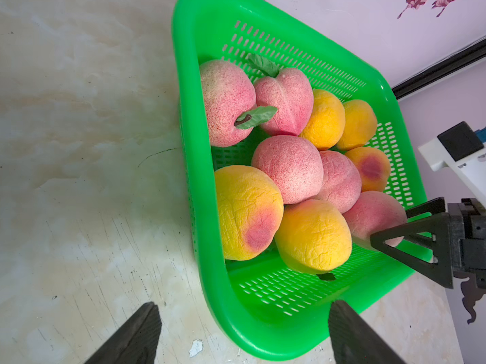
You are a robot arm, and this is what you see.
Relative to where the hand is now, is the basket at pixel <267, 302> left or right? right
What's the z-distance of the basket at pixel <267, 302> from the camera? Measure in cm. ~17.5 centimeters
